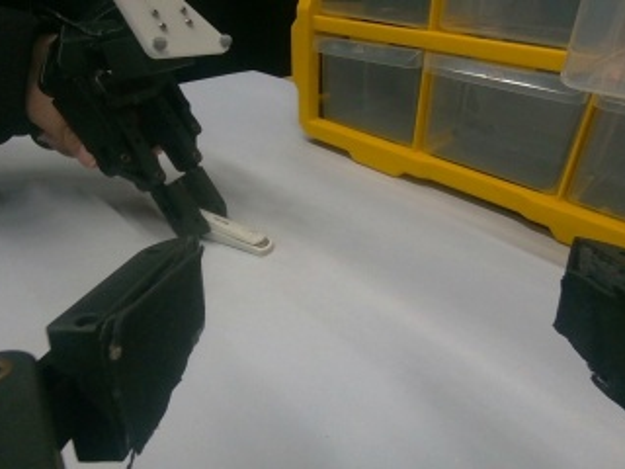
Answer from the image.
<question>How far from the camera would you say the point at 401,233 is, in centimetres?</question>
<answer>30.1 cm.</answer>
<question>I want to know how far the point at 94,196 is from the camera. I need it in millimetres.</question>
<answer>350 mm.</answer>
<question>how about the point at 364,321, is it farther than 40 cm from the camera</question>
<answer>No.</answer>
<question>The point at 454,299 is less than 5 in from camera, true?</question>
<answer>No.</answer>
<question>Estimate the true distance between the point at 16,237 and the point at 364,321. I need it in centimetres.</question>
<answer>24.5 cm.</answer>
